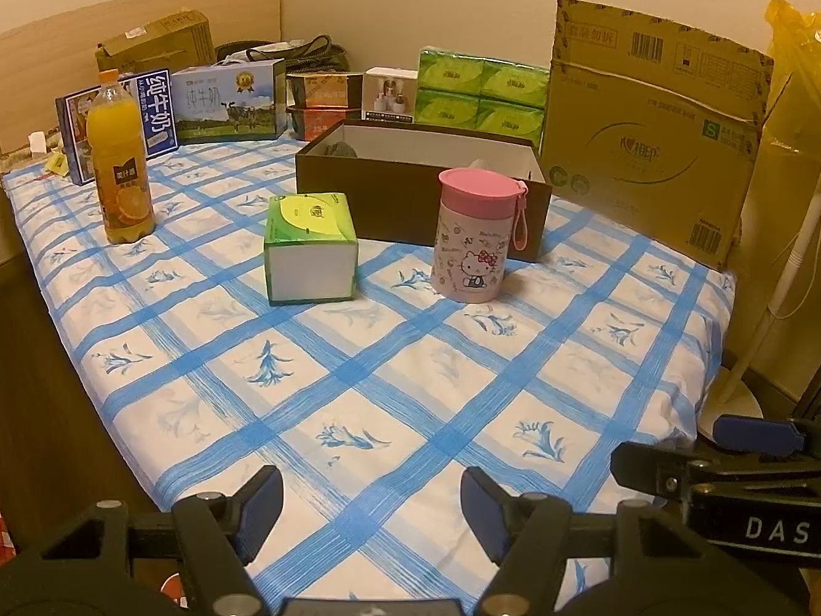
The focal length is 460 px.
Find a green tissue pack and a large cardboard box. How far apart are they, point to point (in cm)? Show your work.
Green tissue pack: pixel (310, 239), depth ≈ 46.2 cm
Large cardboard box: pixel (655, 105), depth ≈ 56.3 cm
Gap across the image ≈ 60.9 cm
Depth gap = 56.3 - 46.2 = 10.1 cm
Straight-line distance = sqrt(gap across the image^2 + depth gap^2) = sqrt(60.9^2 + 10.1^2) = 61.7 cm
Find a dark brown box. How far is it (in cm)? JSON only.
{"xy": [392, 188], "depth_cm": 56.9}
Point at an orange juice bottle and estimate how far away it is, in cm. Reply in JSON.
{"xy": [115, 136], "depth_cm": 53.0}
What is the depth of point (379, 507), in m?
0.32
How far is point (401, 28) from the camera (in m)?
1.36
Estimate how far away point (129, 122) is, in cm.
53.5
